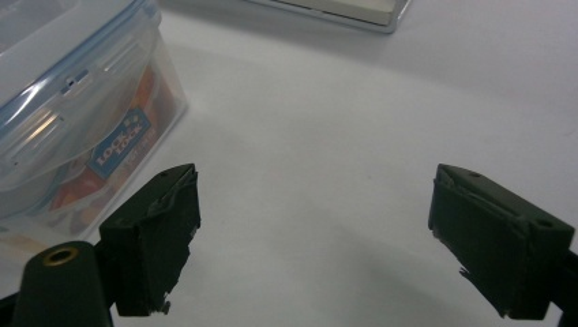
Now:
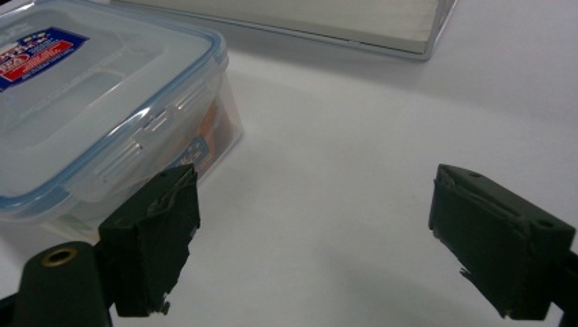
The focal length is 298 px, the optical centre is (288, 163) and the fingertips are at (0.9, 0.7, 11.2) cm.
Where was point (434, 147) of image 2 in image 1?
[404, 130]
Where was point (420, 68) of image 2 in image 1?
[384, 42]
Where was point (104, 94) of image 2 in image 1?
[5, 51]
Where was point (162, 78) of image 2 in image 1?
[83, 32]
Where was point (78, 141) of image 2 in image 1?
out of view
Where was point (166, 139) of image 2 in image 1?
[95, 110]
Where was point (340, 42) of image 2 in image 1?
[300, 11]
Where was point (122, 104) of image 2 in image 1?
[28, 63]
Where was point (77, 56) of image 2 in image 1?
out of view
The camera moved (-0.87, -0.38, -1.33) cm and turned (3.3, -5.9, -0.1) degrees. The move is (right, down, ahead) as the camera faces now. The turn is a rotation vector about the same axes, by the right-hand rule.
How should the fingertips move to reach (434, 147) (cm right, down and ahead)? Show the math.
Match in image 1: (404, 130)
Lens distortion: small
Corrected for the turn = (404, 130) rotated by (-3.3, 5.9, 0.1) degrees = (440, 146)
Disparity in x = 440 - 434 = 6 px, too small to triangulate
Depth by eye ~ 18.1 cm
Right of the camera = (x - centre x) * depth / focal length = (434 - 288) * 18.1 / 298 = 8.9 cm
Down from the camera = (y - centre y) * depth / focal length = (147 - 163) * 18.1 / 298 = -1.0 cm
Offset = (right, down, depth) - fingertips = (8.9, -1.0, 18.1) - (0.9, 0.7, 11.2) = (8.0, -1.7, 6.9) cm
Between the fingers? no
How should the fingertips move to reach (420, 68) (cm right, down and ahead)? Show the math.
Match in image 1: (384, 42)
Lens distortion: small
Corrected for the turn = (384, 42) rotated by (-3.3, 5.9, 0.1) degrees = (417, 57)
Disparity in y = 57 - 68 = -11 px
Pixels from centre = 57 - 163 = -106 px
Depth = (focal length * move down - pixels from centre * move ahead) / disparity = (298 * (-0.38) - (-106) * (-1.33)) / (-11) = (-113.24 - 140.98) / (-11) = -254.22 / (-11) = 23.1 cm
Right of the camera = (x - centre x) * depth / focal length = (420 - 288) * 23.1 / 298 = 10.2 cm
Down from the camera = (y - centre y) * depth / focal length = (68 - 163) * 23.1 / 298 = -7.4 cm
Offset = (right, down, depth) - fingertips = (10.2, -7.4, 23.1) - (0.9, 0.7, 11.2) = (9.3, -8.1, 11.9) cm
Between the fingers? no
